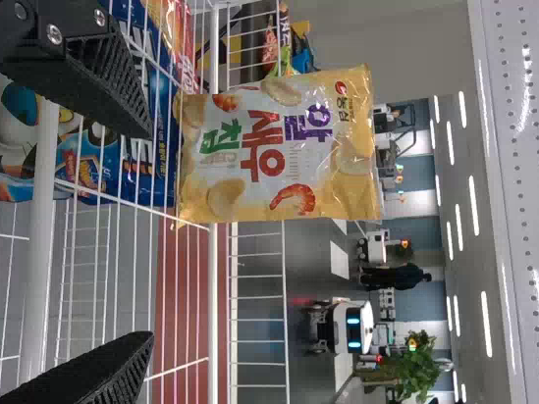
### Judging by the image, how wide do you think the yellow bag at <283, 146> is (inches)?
8.6 in

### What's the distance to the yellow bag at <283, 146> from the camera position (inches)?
16.4 in

